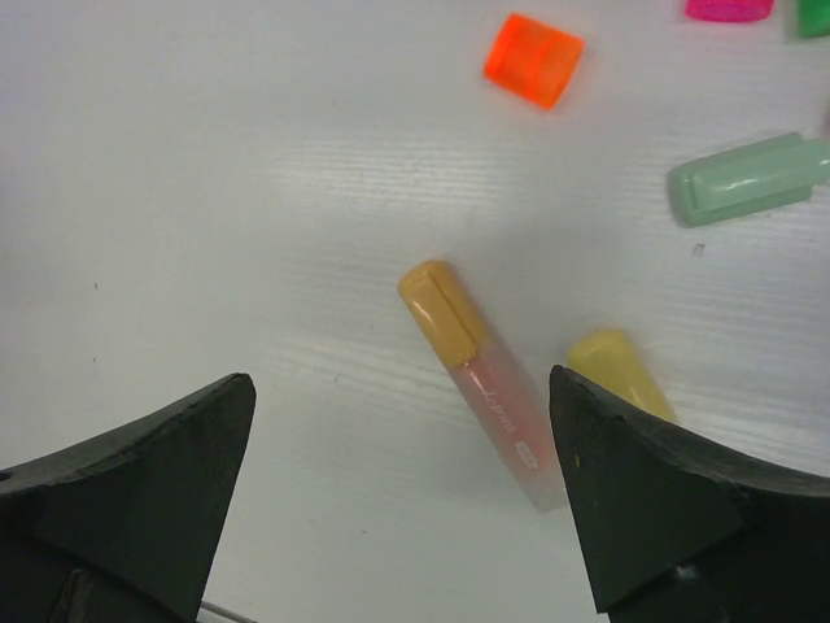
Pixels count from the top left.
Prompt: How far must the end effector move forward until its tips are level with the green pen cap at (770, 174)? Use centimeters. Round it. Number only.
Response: 6

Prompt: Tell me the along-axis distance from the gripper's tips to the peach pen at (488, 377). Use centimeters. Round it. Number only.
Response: 4

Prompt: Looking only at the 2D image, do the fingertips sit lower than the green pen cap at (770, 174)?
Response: yes

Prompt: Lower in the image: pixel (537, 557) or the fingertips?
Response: pixel (537, 557)

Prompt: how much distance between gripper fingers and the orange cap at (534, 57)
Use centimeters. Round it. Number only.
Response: 13

